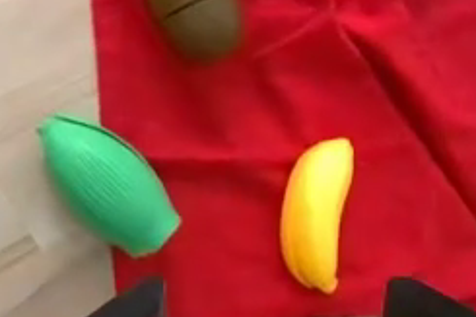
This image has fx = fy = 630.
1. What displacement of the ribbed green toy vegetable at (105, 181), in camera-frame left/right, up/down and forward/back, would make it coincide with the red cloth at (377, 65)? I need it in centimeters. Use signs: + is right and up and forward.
16.3, 8.0, 8.6
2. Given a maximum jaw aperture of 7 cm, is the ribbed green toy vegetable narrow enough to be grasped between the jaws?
Yes.
